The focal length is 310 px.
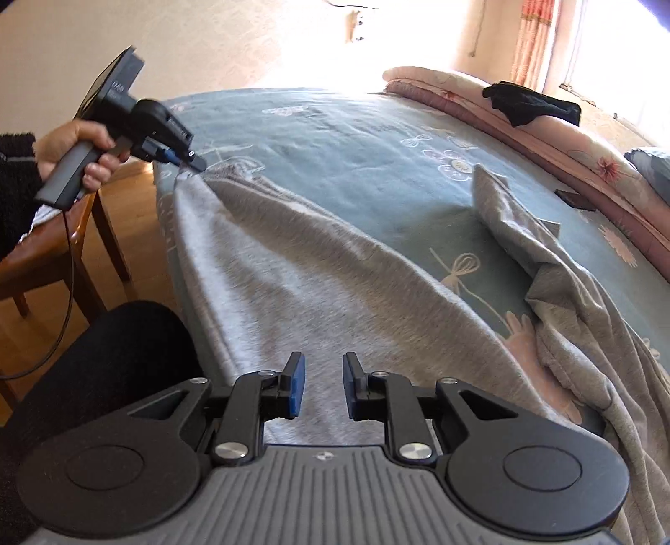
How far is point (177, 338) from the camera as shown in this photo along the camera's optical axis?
11.20 inches

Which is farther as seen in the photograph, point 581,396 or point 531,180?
point 531,180

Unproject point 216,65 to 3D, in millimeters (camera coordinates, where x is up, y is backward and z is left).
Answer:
(1121, -1189, 545)

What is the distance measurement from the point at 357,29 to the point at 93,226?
1.720 meters

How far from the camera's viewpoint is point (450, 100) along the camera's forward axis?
98.0cm

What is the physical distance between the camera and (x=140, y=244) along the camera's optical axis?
0.984 meters

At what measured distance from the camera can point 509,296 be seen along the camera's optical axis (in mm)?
330

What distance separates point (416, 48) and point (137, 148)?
6.990 feet

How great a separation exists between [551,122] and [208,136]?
101.2cm

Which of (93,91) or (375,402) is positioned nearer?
(375,402)

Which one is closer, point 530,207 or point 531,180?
point 530,207

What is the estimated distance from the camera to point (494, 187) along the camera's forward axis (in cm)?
35.5

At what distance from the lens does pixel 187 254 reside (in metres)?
0.300

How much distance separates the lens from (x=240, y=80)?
1313 mm

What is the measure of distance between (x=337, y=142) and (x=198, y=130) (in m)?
0.316

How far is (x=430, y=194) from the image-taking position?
1.538 feet

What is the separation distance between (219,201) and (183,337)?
0.178 metres

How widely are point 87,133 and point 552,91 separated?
2.854m

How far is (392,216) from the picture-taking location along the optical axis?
40.5 centimetres

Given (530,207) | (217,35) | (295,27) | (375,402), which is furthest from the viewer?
(295,27)

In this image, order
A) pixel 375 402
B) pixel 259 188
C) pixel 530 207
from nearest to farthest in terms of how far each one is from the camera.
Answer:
1. pixel 375 402
2. pixel 259 188
3. pixel 530 207

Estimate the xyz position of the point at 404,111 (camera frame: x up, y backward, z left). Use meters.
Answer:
(0.586, -0.880, -0.257)

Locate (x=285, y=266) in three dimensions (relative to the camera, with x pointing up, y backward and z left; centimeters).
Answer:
(2.4, -31.4, 4.1)
